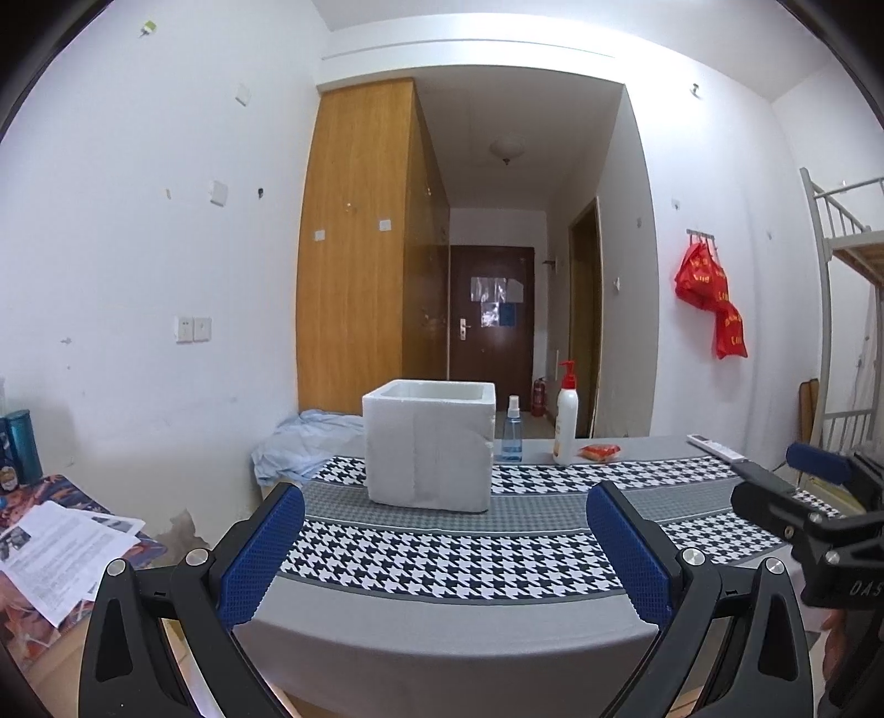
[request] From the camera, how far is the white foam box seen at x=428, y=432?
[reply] I'd say 44.5 cm.
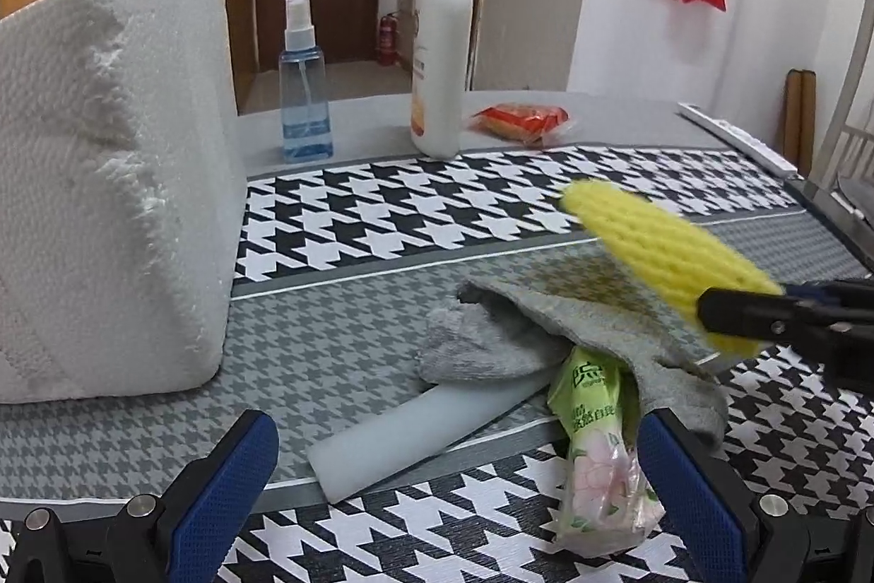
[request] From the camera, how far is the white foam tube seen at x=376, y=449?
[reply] I'd say 14.2 cm.
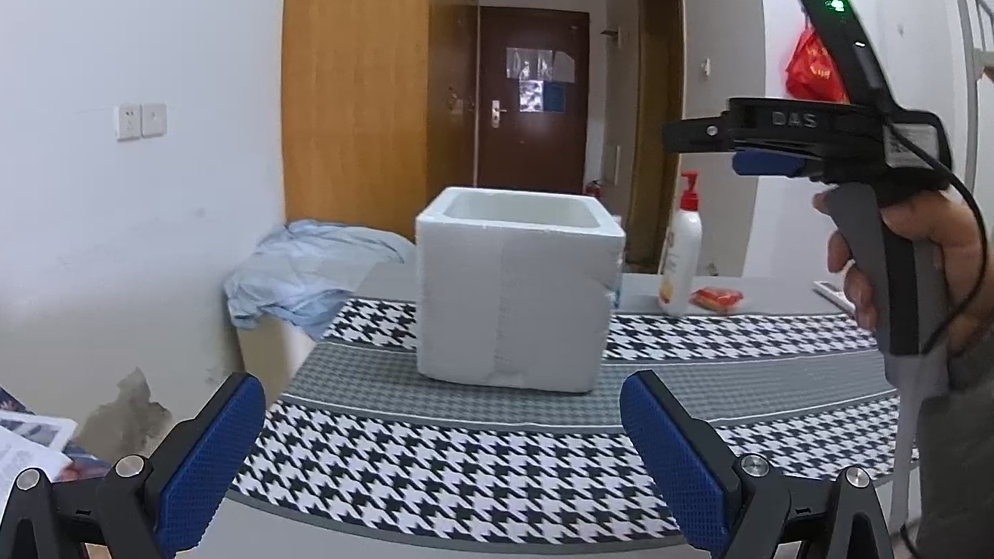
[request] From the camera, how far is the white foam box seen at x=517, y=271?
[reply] I'd say 35.8 cm.
